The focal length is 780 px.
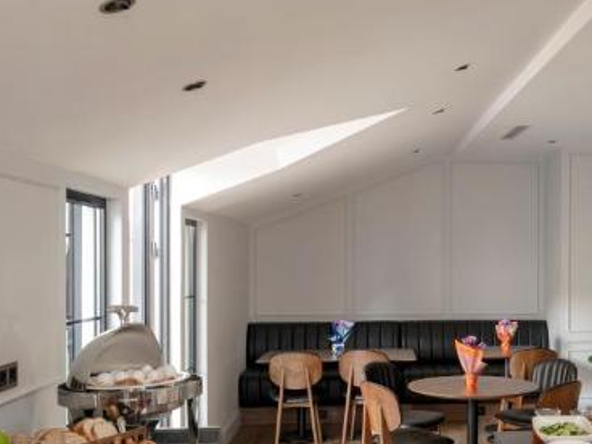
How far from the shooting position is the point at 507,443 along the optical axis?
10.3 ft

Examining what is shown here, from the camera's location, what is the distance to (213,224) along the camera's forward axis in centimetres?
718

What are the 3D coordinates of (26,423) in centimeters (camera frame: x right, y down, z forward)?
(-118, 91, 365)

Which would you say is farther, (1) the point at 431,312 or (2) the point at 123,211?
(1) the point at 431,312

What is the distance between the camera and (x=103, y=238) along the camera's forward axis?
4908mm

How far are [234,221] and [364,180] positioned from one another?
5.07 ft

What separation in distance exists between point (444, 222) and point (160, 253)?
4104 millimetres

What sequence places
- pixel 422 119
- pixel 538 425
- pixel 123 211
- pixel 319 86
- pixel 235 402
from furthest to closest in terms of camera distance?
pixel 235 402, pixel 422 119, pixel 123 211, pixel 319 86, pixel 538 425

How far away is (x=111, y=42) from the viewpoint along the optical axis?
2583 mm

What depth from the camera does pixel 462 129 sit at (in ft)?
23.4

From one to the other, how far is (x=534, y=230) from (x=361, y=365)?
3323 millimetres

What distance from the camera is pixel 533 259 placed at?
8.93 meters

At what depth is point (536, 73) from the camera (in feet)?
15.9

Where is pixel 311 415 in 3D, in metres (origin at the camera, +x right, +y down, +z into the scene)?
(0.17, 1.84, 7.34)

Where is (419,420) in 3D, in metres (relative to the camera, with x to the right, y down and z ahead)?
(0.96, 1.54, 5.88)

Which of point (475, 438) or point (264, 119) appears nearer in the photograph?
point (264, 119)

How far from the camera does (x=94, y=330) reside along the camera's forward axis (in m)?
4.75

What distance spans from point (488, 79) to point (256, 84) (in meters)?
2.12

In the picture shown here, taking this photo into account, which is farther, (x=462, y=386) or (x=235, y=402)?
(x=235, y=402)

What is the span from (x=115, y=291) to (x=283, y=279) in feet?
14.1

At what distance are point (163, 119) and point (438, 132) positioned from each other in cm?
373

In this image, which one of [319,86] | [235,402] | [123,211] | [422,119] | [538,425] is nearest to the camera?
[538,425]

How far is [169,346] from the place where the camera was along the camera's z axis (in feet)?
20.1
